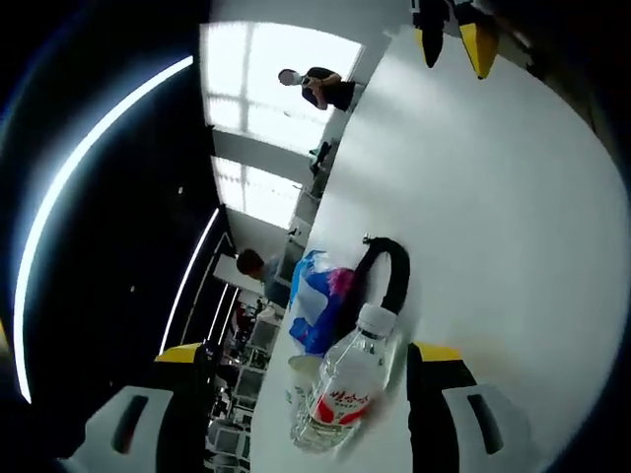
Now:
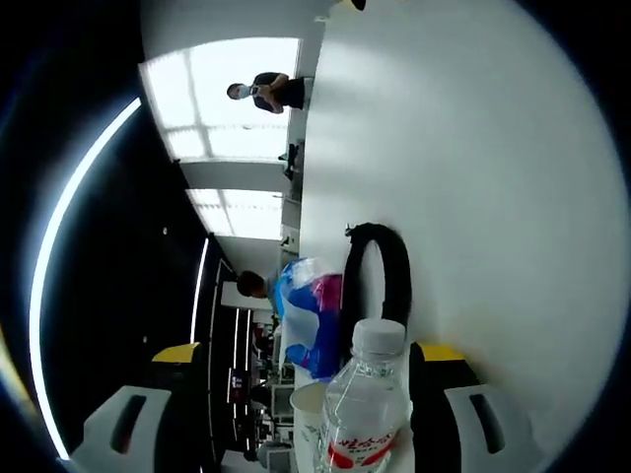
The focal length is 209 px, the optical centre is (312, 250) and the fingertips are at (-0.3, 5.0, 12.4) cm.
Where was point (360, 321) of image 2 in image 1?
[366, 304]
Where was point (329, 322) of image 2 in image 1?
[334, 307]
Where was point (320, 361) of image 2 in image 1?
[318, 337]
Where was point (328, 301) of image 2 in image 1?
[340, 288]
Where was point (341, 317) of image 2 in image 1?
[343, 305]
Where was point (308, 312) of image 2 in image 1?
[320, 294]
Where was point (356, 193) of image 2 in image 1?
[378, 205]
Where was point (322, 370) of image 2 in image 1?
[316, 346]
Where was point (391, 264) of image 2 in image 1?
[397, 271]
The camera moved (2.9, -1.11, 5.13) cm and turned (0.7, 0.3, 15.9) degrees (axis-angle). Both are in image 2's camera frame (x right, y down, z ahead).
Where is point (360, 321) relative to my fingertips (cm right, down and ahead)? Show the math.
Match in image 1: (366, 304)
Lens distortion: too large to triangulate
Depth ≈ 12.7 cm
Right of the camera ≈ 3.1 cm
Down from the camera ≈ 4.6 cm
Offset = (right, down, depth) - fingertips = (3.1, 4.6, 12.7) - (-0.3, 5.0, 12.4) = (3.4, -0.4, 0.3) cm
Between the fingers? maybe
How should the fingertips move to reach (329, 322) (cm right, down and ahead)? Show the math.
Match in image 1: (334, 307)
Lens distortion: too large to triangulate
Depth ≈ 21.5 cm
Right of the camera ≈ 1.9 cm
Down from the camera ≈ 7.8 cm
Offset = (right, down, depth) - fingertips = (1.9, 7.8, 21.5) - (-0.3, 5.0, 12.4) = (2.2, 2.8, 9.1) cm
Between the fingers? no
